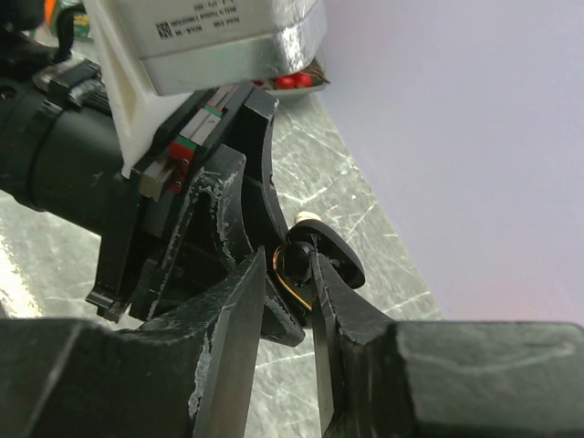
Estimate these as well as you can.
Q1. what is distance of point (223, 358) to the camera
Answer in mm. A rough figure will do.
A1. 81mm

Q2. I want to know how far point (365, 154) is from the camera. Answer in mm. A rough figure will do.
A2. 838mm

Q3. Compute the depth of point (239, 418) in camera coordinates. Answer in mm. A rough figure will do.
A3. 103mm

